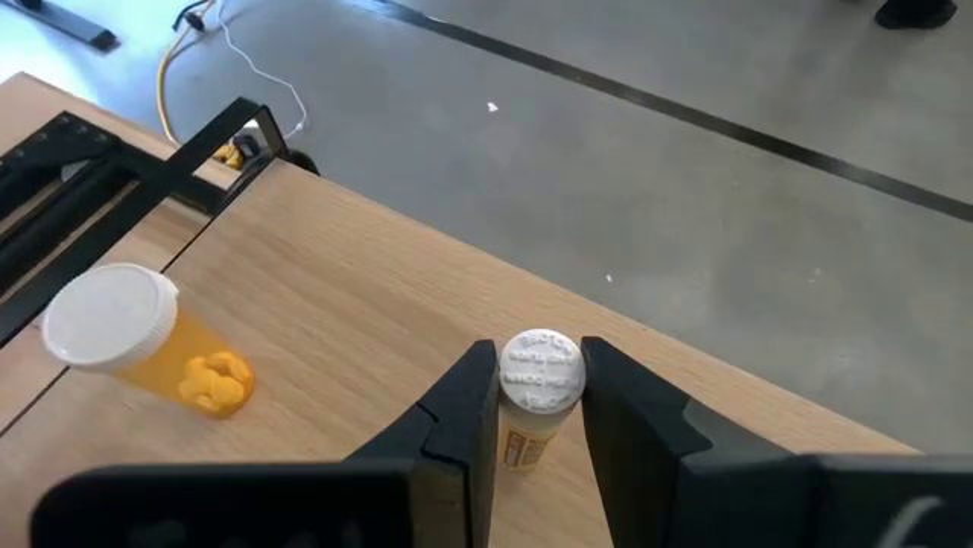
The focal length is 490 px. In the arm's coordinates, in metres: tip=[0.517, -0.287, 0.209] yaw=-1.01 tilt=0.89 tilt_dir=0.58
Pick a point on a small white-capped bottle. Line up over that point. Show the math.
Small white-capped bottle: at (543, 373)
Where the gripper would land: (543, 358)
Gap right in the image ≈ -0.001 m
Gap up in the image ≈ -0.008 m
Image right, in the arm's axes = (cos(yaw), sin(yaw)) = (cos(-1.01), sin(-1.01)) = (0.532, -0.847)
Image up, in the arm's axes = (-sin(yaw), cos(yaw)) = (0.847, 0.532)
Move = gap right × image right + gap up × image up = -0.001 × (0.532, -0.847) + (-0.008) × (0.847, 0.532) = (-0.007, -0.003) m
Goal = tip + move = (0.517, -0.287) + (-0.007, -0.003) = (0.510, -0.290) m
Distance to move = √((-0.007)² + (-0.003)²) = 0.008 m
Lined up before moving (within 0.02 m)? 0.008 < 0.02, so yes
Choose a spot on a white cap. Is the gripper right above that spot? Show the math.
White cap: at (131, 343)
Where the gripper would land: (543, 358)
Gap right in the image ≈ -0.094 m
Gap up in the image ≈ 0.003 m
Image right, in the arm's axes = (cos(yaw), sin(yaw)) = (cos(-1.01), sin(-1.01)) = (0.532, -0.847)
Image up, in the arm's axes = (-sin(yaw), cos(yaw)) = (0.847, 0.532)
Move = gap right × image right + gap up × image up = -0.094 × (0.532, -0.847) + 0.003 × (0.847, 0.532) = (-0.047, 0.081) m
Goal = tip + move = (0.517, -0.287) + (-0.047, 0.081) = (0.470, -0.206) m
Distance to move = √((-0.047)² + 0.081²) = 0.094 m
Lined up (within 0.02 m)? 0.094 ≥ 0.02, so no
